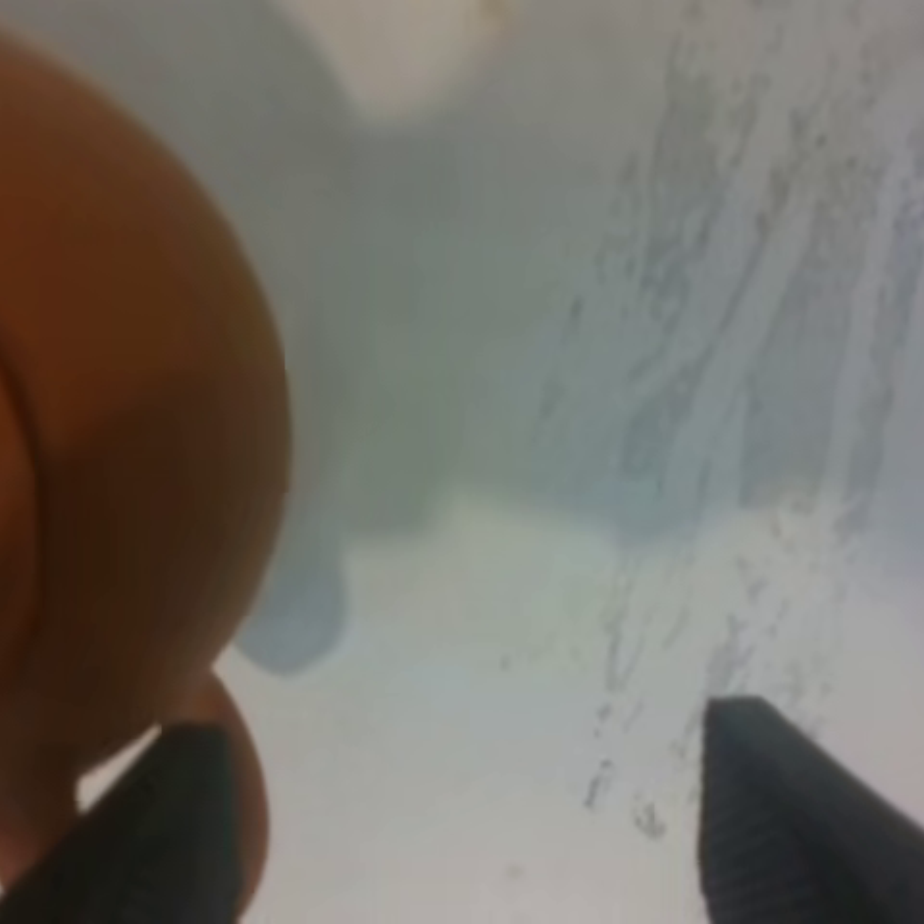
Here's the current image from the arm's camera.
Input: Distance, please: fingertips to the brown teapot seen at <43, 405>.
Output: about 5.2 cm
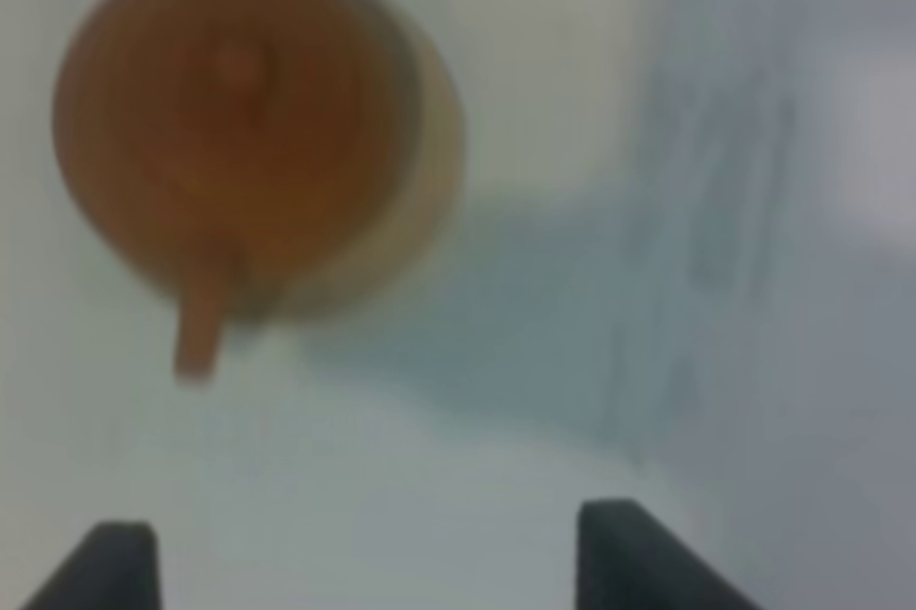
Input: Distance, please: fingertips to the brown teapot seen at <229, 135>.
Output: about 16.6 cm
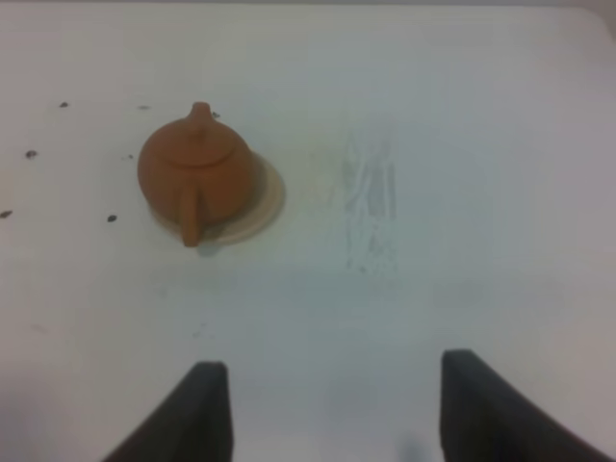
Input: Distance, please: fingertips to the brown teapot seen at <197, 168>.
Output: about 31.5 cm
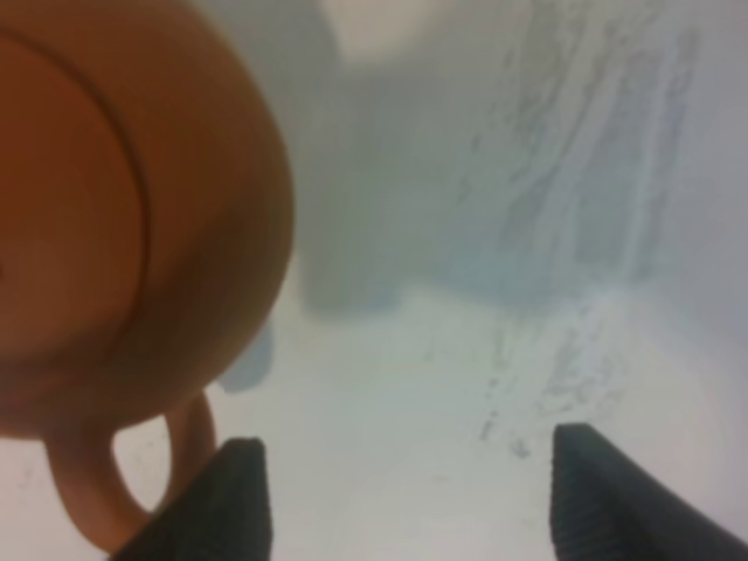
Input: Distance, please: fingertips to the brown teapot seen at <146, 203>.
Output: about 5.7 cm
